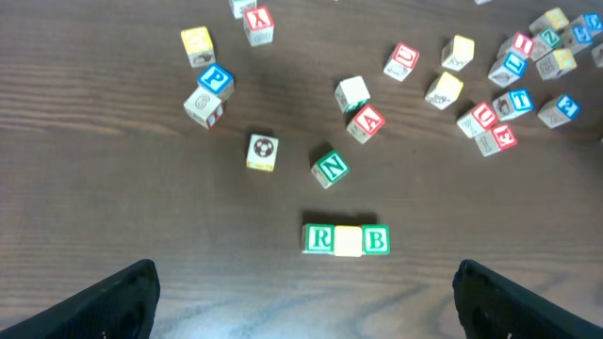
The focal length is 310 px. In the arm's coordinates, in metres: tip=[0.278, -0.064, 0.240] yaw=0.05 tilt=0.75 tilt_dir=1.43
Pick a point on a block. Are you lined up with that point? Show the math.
Block: pixel (195, 36)
Going straight down, the gripper lands at: (261, 262)
Offset right in the picture ≈ -0.088 m
Offset up in the picture ≈ 0.247 m
Picture right, in the arm's axes = (cos(yaw), sin(yaw)) = (cos(0.05), sin(0.05)) = (0.999, 0.050)
Picture up, in the arm's axes = (-sin(yaw), cos(yaw)) = (-0.050, 0.999)
Move = offset right × picture right + offset up × picture up = -0.088 × (0.999, 0.050) + 0.247 × (-0.050, 0.999) = (-0.100, 0.242) m
New position = tip + move = (0.278, -0.064) + (-0.100, 0.242) = (0.178, 0.178) m
Distance to move = √((-0.100)² + 0.242²) = 0.262 m
Lined up (within 0.02 m)? 0.262 ≥ 0.02, so no
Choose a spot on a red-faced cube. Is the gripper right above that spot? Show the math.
Red-faced cube: pixel (258, 24)
Going straight down, the gripper lands at: (261, 262)
Offset right in the picture ≈ -0.017 m
Offset up in the picture ≈ 0.274 m
Picture right, in the arm's axes = (cos(yaw), sin(yaw)) = (cos(0.05), sin(0.05)) = (0.999, 0.050)
Picture up, in the arm's axes = (-sin(yaw), cos(yaw)) = (-0.050, 0.999)
Move = offset right × picture right + offset up × picture up = -0.017 × (0.999, 0.050) + 0.274 × (-0.050, 0.999) = (-0.031, 0.273) m
New position = tip + move = (0.278, -0.064) + (-0.031, 0.273) = (0.247, 0.209) m
Distance to move = √((-0.031)² + 0.273²) = 0.275 m
Lined up (within 0.02 m)? 0.275 ≥ 0.02, so no
